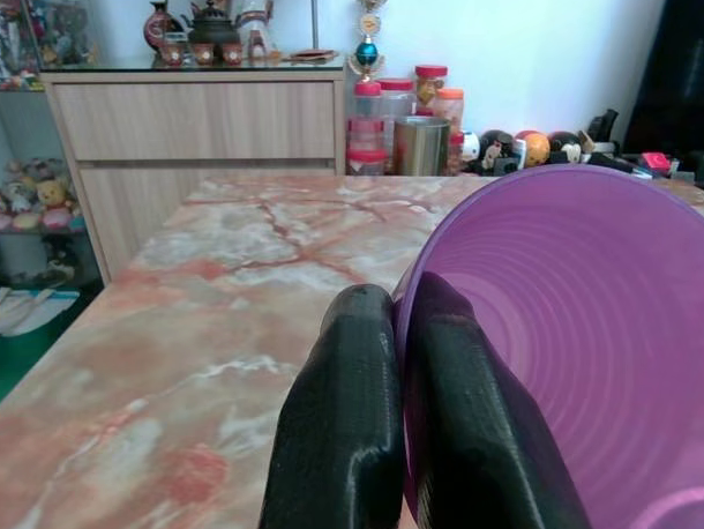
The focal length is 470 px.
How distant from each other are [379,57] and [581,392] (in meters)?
1.41

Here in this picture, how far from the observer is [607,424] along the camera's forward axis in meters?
0.12

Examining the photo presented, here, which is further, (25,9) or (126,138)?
(25,9)

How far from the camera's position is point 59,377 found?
1.193 ft

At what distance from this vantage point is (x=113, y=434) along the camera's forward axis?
31.1 cm

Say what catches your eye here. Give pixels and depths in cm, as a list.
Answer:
- translucent purple ribbed plastic bowl (571, 351): 13.5 cm

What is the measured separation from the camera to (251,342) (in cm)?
40.2

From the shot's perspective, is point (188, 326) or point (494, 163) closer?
point (188, 326)

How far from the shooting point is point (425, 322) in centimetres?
7.4

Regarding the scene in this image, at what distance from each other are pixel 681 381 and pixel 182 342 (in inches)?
14.60

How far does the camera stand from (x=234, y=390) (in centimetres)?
34.8

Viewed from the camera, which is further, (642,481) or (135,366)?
(135,366)

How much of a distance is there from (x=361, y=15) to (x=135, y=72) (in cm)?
72.0

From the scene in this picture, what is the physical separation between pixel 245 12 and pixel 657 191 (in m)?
1.20

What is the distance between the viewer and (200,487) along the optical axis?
0.28 meters

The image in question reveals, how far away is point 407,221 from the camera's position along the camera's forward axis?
0.66m

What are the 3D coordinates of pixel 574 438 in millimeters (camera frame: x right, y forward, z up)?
(62, 127, -48)

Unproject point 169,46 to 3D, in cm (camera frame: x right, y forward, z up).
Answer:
(-36.6, 92.8, 43.5)
